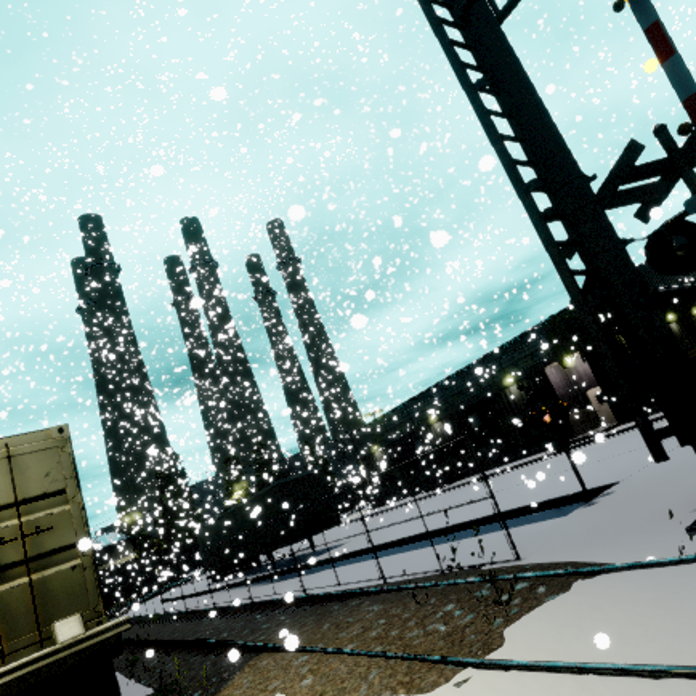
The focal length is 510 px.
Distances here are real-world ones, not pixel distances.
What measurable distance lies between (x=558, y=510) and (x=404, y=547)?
22.1 feet

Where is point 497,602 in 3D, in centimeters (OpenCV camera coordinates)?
(167, 279, 558)

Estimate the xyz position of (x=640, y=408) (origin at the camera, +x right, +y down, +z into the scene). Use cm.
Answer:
(367, 75, 620)

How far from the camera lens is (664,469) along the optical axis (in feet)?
34.9

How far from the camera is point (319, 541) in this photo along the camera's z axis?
39.7m

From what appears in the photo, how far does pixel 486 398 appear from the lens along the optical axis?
3866 centimetres

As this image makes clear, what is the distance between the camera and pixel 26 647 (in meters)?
6.26

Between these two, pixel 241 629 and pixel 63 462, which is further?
pixel 241 629

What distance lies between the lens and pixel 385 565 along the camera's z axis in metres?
14.5

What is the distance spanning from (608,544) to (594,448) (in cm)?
2114

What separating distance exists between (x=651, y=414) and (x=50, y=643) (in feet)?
102

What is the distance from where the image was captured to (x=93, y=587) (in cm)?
680

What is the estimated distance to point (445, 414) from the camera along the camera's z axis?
42.5 m

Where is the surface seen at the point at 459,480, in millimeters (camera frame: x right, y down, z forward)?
(9200, 10712, 41207)

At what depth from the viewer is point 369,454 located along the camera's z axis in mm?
51805

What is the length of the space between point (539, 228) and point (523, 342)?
30001 mm

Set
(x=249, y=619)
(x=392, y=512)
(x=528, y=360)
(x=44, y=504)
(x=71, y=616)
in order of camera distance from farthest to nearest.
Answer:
(x=392, y=512) > (x=528, y=360) > (x=249, y=619) > (x=44, y=504) > (x=71, y=616)

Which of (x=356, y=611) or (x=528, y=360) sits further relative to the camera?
(x=528, y=360)

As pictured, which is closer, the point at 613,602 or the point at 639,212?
the point at 613,602

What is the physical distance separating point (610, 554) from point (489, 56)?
7155mm

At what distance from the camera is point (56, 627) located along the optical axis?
631cm

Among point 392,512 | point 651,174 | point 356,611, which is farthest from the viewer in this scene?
point 392,512

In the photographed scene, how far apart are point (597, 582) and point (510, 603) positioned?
1022mm
